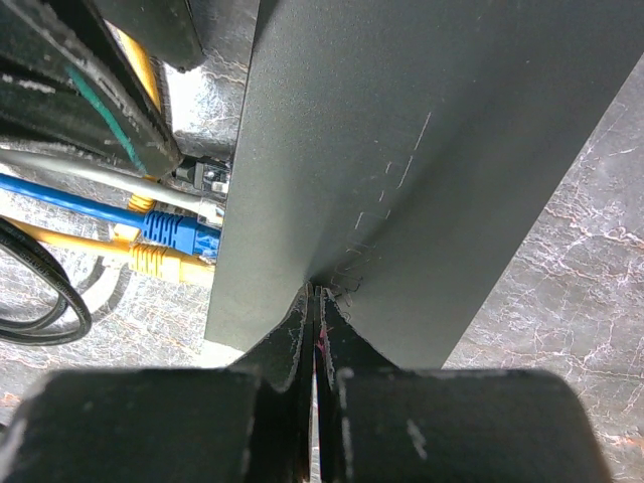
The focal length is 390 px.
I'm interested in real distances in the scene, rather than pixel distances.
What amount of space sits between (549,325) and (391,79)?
13.3 cm

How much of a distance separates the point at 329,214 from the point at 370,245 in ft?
0.06

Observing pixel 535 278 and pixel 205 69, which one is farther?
pixel 535 278

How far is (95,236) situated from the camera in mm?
185

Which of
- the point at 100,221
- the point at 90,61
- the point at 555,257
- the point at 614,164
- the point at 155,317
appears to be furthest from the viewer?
the point at 155,317

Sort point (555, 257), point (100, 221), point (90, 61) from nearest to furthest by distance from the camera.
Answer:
point (90, 61) → point (555, 257) → point (100, 221)

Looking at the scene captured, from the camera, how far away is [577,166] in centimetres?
13.9

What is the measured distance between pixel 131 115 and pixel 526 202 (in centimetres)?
11.4

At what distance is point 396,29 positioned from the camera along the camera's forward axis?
10.4 centimetres

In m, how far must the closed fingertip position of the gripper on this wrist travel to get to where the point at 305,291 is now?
0.007

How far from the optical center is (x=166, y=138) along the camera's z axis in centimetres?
10.6

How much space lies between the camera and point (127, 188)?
153mm

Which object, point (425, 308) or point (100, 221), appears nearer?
point (425, 308)

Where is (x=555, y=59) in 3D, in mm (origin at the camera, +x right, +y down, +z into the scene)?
(62, -48, 102)

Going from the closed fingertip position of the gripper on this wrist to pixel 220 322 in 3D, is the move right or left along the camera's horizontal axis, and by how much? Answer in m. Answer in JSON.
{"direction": "left", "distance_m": 0.040}

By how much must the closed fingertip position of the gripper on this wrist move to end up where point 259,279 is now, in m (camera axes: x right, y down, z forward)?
(-0.022, -0.007, 0.003)

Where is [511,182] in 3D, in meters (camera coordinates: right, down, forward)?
(0.059, -0.018, 0.120)

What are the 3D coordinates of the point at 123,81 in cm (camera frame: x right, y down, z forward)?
(-4.3, -3.6, 8.6)

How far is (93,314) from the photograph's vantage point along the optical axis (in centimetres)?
21.2

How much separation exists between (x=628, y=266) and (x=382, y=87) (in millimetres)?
126

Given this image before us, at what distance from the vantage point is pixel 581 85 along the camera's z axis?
0.10m

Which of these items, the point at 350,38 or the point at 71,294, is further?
the point at 71,294

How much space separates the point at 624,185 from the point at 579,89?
0.06 m

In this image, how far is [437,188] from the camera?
0.407 ft

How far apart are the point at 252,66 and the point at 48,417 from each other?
0.11m

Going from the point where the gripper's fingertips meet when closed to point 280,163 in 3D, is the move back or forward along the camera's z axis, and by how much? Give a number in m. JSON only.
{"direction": "back", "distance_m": 0.021}

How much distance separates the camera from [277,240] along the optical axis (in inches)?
5.58
